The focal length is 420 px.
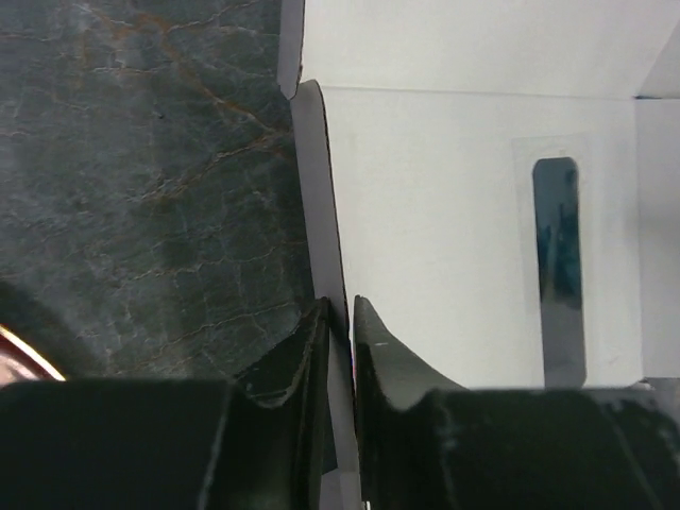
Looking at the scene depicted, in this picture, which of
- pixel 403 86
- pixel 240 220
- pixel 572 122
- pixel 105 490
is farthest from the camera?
pixel 572 122

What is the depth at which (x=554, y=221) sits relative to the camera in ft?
0.830

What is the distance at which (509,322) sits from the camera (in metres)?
0.241

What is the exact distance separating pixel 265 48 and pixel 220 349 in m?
0.164

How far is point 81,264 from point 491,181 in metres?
0.210

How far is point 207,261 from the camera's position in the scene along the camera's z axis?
0.215m

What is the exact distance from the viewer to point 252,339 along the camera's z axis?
228mm

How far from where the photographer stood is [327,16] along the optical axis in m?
0.163

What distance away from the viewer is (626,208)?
0.281 metres

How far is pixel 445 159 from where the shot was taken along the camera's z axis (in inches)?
8.45

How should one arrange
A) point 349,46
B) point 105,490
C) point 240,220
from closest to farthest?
1. point 105,490
2. point 349,46
3. point 240,220

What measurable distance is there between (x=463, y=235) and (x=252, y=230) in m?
0.114

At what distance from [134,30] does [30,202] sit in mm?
93

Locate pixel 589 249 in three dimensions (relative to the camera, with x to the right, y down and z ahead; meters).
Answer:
(0.158, -0.005, 0.269)

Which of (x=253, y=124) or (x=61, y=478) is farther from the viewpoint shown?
(x=253, y=124)

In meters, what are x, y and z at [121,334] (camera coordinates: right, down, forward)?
(-0.107, 0.037, 0.196)

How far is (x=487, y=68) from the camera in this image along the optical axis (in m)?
0.214

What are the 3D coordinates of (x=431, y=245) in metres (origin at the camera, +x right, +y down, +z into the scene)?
(0.044, -0.006, 0.213)

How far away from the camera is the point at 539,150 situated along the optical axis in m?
0.243

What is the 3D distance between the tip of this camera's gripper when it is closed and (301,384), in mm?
71

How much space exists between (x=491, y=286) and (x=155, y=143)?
191mm

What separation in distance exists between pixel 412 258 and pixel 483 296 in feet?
0.175

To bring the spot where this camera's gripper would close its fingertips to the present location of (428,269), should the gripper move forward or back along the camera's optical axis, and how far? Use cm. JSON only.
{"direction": "forward", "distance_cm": 6.4}

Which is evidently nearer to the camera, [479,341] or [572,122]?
[479,341]

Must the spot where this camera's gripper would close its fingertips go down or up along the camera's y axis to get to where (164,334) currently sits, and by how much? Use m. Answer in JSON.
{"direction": "down", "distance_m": 0.020}

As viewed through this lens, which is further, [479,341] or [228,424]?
[479,341]

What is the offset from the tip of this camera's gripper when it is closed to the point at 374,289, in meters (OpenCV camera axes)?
(0.015, -0.003, 0.051)
